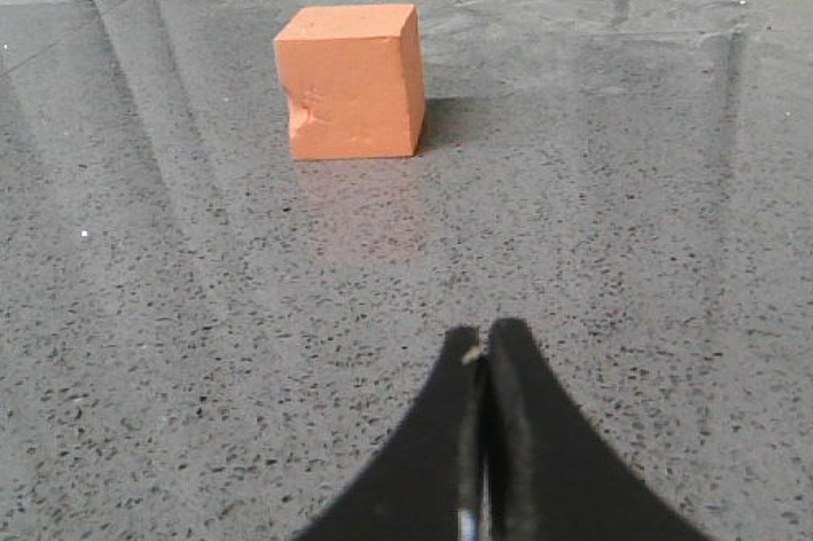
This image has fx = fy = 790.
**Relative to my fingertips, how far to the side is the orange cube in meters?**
0.067 m left

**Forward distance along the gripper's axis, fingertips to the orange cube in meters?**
around 0.263 m

